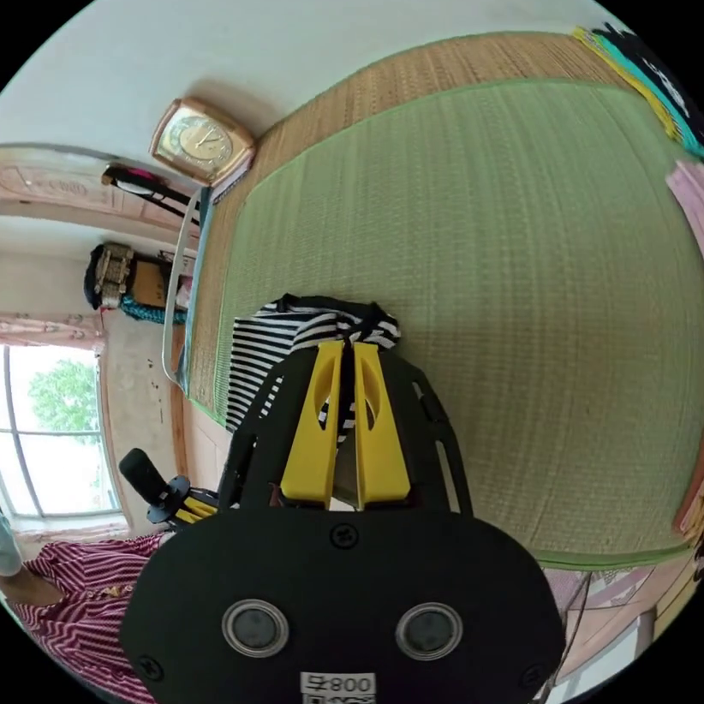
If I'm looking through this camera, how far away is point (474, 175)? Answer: roughly 32.1 centimeters
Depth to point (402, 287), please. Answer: roughly 40.5 centimeters
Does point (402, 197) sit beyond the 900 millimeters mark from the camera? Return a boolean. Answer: false
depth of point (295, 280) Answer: roughly 58.2 centimeters
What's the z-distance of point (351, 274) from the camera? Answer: roughly 47.5 centimeters
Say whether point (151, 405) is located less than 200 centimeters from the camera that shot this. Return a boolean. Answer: false
